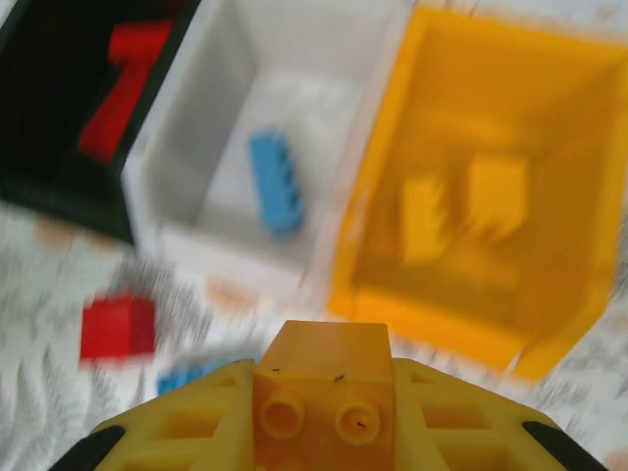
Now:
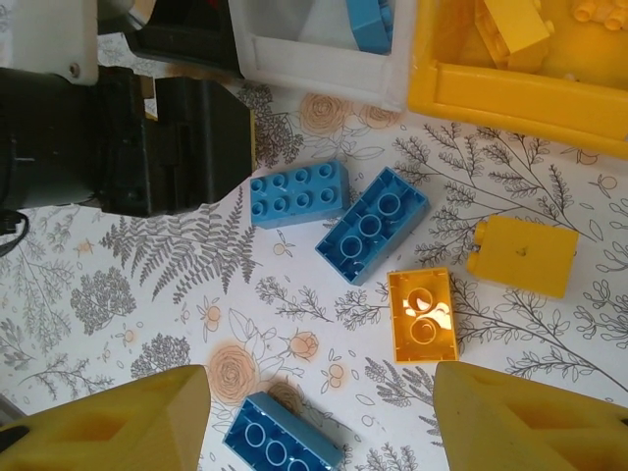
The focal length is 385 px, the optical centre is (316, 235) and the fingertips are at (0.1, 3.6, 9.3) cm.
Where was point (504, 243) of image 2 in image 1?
out of view
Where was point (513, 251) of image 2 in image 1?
out of view
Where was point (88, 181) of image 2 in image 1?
out of view
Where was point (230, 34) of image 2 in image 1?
[123, 213]
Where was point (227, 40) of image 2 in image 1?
[118, 215]
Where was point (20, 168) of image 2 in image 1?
out of view
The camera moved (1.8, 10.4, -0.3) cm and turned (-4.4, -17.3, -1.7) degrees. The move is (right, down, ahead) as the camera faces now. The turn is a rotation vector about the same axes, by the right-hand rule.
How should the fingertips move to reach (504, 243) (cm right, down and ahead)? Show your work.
Match in image 1: out of view, so can't triangulate
Estimated depth ≈ 18.1 cm
Right of the camera = (x - centre x) × depth / focal length = (504 - 316) × 18.1 / 385 = 8.8 cm
Down from the camera = (y - centre y) × depth / focal length = (243 - 235) × 18.1 / 385 = 0.4 cm
From the fingertips = (right, down, depth) - fingertips = (8.8, 0.4, 18.1) - (0.1, 3.6, 9.3) = (8.7, -3.2, 8.8) cm
Between the fingers? no
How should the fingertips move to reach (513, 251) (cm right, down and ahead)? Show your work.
Match in image 1: out of view, so can't triangulate
Estimated depth ≈ 17.9 cm
Right of the camera = (x - centre x) × depth / focal length = (513 - 316) × 17.9 / 385 = 9.2 cm
Down from the camera = (y - centre y) × depth / focal length = (251 - 235) × 17.9 / 385 = 0.7 cm
From the fingertips = (right, down, depth) - fingertips = (9.2, 0.7, 17.9) - (0.1, 3.6, 9.3) = (9.1, -2.9, 8.6) cm
Between the fingers? no
